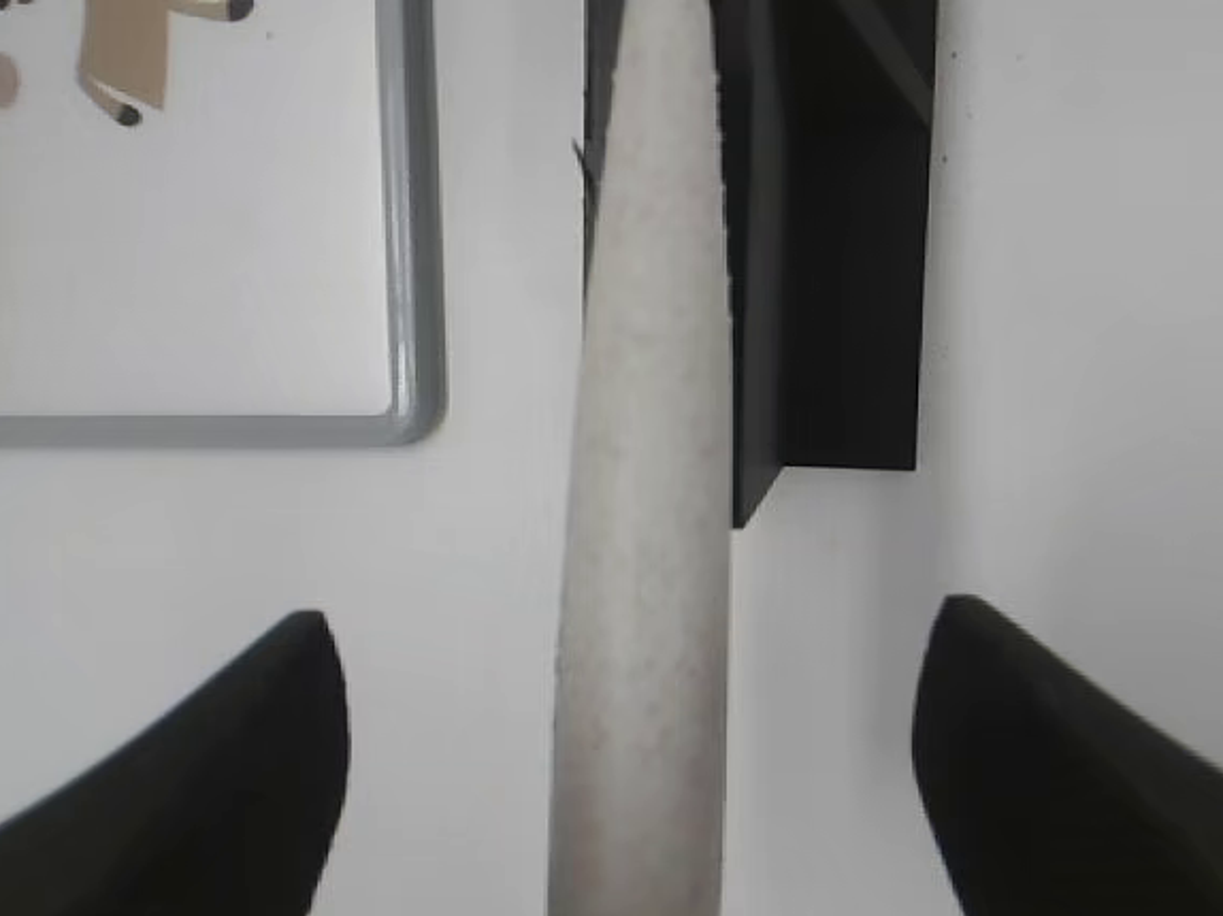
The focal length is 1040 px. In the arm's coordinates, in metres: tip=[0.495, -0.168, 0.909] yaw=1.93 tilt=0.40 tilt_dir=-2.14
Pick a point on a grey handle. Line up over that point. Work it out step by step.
Grey handle: at (646, 531)
Going straight down, the gripper lands at: (635, 691)
Error right in the image ≈ 0.004 m
Error up in the image ≈ 0.021 m
Image right, in the arm's axes = (cos(yaw), sin(yaw)) = (cos(1.93), sin(1.93)) = (-0.352, 0.936)
Image up, in the arm's axes = (-sin(yaw), cos(yaw)) = (-0.936, -0.352)
Move = error right × image right + error up × image up = 0.004 × (-0.352, 0.936) + 0.021 × (-0.936, -0.352) = (-0.021, -0.004) m
Target = tip + move = (0.495, -0.168) + (-0.021, -0.004) = (0.474, -0.172) m
Distance to move = √((-0.021)² + (-0.004)²) = 0.021 m
Already lined up (within 0.02 m)? 0.021 ≥ 0.02, so no
